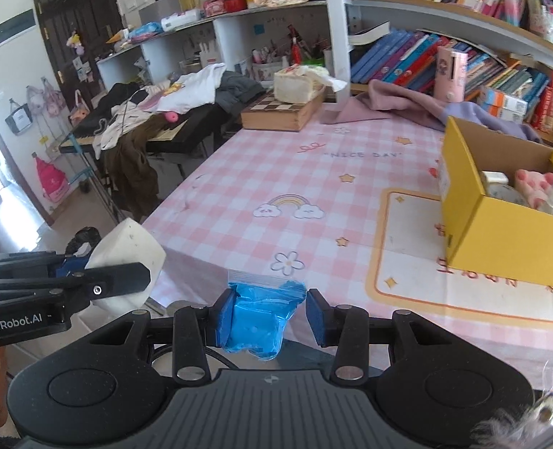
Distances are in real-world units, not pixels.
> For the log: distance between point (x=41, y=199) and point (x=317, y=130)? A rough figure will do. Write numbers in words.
two hundred forty-six centimetres
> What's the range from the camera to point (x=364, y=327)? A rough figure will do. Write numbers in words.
eight centimetres
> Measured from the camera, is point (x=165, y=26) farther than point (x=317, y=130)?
yes
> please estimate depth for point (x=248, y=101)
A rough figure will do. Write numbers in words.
seventy-six centimetres
